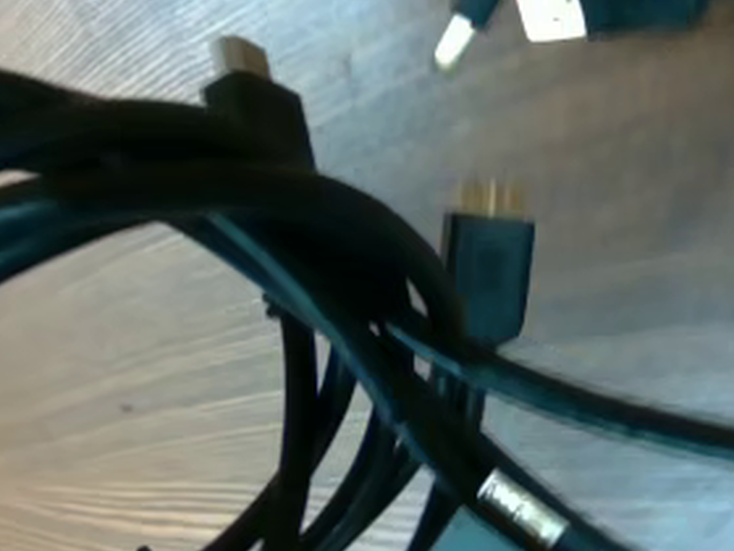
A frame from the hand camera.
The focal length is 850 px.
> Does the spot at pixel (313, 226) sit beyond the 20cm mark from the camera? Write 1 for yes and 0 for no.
0
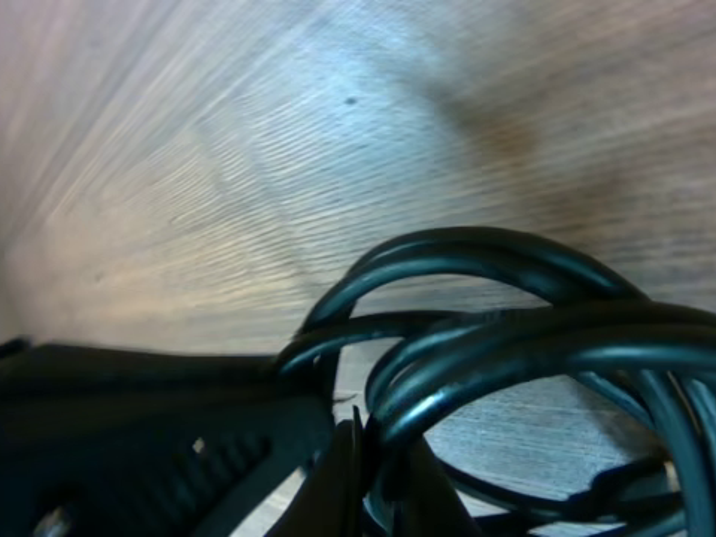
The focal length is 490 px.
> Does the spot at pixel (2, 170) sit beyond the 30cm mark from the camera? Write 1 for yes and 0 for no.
1
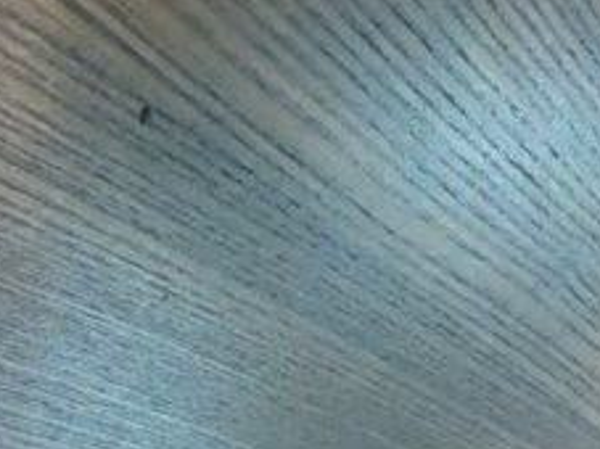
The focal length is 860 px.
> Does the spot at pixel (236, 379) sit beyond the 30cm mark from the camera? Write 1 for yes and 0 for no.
0
